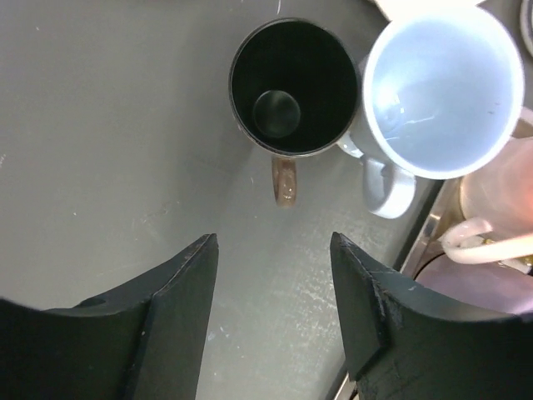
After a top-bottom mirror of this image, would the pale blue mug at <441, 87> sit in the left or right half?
Right.
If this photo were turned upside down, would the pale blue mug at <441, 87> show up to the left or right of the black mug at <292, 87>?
Left.
